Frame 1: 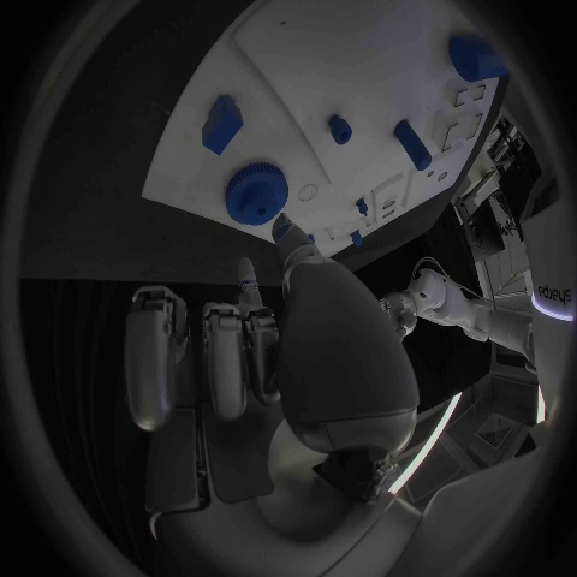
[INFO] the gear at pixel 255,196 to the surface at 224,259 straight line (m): 0.138
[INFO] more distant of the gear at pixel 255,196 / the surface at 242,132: gear at pixel 255,196
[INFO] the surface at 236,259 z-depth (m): 0.255
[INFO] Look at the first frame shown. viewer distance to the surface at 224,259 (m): 0.243
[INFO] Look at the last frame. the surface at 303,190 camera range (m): 0.166
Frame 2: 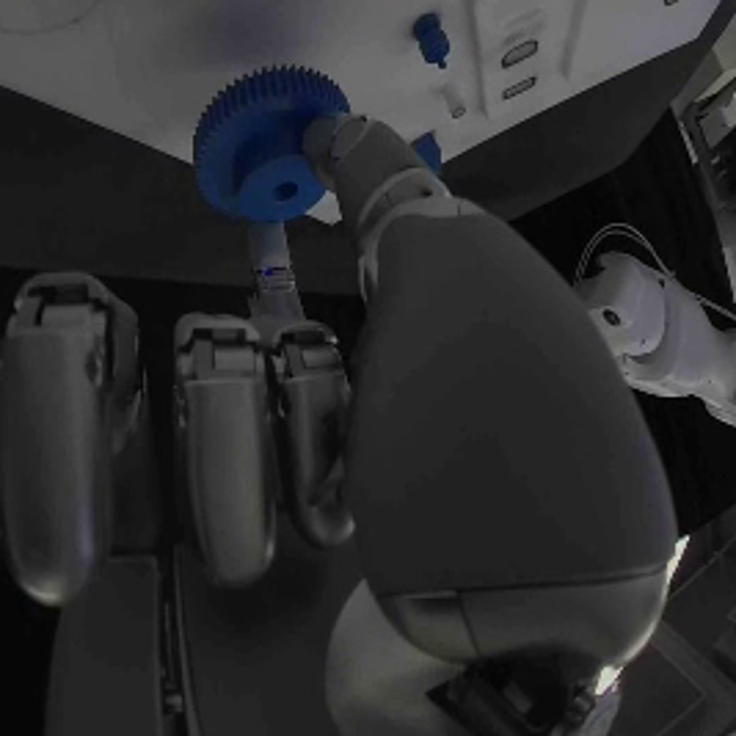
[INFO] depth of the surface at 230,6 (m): 0.099
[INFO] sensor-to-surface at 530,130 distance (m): 0.291
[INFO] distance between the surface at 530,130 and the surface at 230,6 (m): 0.290
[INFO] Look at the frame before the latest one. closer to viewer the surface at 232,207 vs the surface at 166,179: surface at 166,179
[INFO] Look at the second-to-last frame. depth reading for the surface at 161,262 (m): 0.183
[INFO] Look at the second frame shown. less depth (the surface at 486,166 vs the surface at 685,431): surface at 486,166
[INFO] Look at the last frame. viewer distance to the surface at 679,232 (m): 1.025
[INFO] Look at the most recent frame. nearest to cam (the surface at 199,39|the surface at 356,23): surface at 199,39
